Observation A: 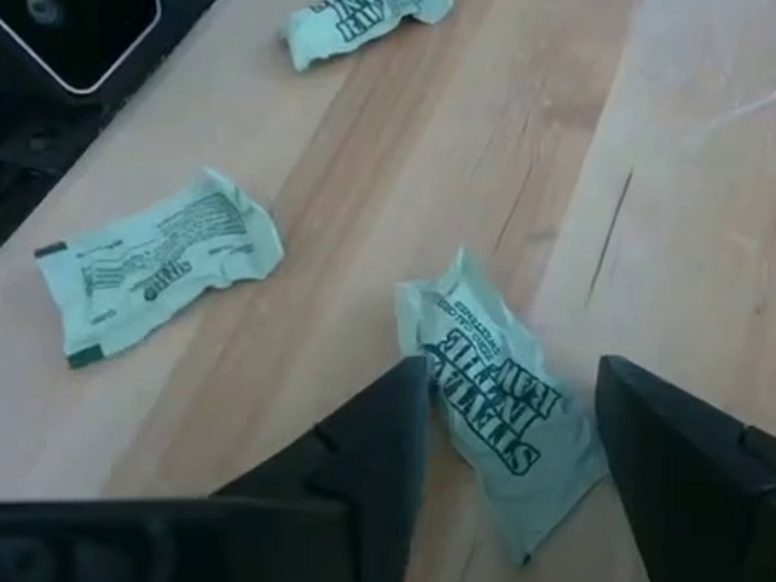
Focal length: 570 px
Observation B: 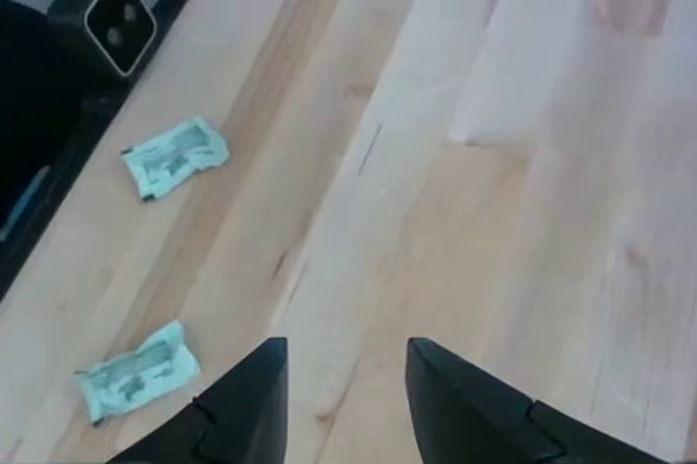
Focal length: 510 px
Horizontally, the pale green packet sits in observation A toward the right.
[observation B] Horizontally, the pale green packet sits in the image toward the left.
